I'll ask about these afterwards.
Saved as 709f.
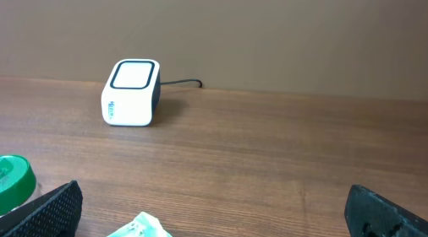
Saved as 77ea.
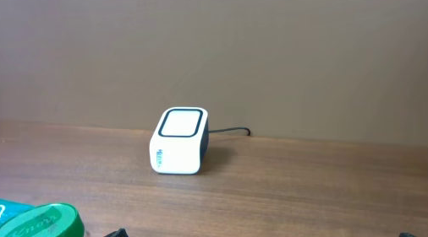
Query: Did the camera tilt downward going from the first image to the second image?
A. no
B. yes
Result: A. no
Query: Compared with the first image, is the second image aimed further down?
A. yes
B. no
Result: B. no
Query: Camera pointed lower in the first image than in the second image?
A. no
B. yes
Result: B. yes
